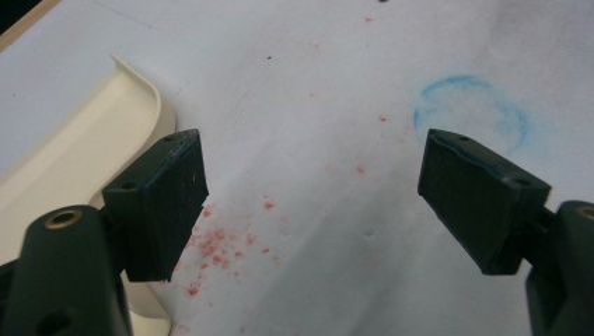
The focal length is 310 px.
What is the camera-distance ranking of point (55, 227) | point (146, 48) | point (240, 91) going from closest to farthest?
point (55, 227), point (240, 91), point (146, 48)

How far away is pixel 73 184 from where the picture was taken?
7.32 inches

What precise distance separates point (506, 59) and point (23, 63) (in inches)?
14.74

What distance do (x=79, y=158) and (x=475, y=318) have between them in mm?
229

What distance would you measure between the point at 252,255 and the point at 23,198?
6.52 inches

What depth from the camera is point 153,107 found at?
19.3 cm

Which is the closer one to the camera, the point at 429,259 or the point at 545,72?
the point at 429,259

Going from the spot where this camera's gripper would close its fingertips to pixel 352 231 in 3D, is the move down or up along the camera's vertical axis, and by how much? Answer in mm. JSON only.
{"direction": "down", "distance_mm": 32}

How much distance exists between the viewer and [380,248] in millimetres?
123

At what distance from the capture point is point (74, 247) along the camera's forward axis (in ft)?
0.199

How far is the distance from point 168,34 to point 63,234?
211mm

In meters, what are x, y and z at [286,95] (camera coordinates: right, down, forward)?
(-0.006, -0.041, 0.172)

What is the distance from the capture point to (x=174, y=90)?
201 millimetres

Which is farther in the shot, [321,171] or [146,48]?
[146,48]

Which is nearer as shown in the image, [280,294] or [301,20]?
[280,294]

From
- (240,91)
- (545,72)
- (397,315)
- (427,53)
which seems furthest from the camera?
(240,91)

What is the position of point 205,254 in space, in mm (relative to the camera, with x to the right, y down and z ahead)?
(-43, 40, 143)

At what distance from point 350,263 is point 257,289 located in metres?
0.041

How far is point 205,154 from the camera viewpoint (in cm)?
16.9

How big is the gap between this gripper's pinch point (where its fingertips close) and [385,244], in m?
0.050

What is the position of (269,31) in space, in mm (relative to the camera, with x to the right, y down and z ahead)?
(-18, -91, 201)

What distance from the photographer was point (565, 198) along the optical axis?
0.114m

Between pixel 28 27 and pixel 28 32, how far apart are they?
0.183 ft

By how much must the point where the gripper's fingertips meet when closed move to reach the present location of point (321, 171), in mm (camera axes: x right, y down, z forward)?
(7, 6, 38)

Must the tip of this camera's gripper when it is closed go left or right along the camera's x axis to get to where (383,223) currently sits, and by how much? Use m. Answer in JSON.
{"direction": "right", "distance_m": 0.031}

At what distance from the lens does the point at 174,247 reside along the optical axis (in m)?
0.083

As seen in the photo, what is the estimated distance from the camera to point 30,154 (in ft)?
0.677
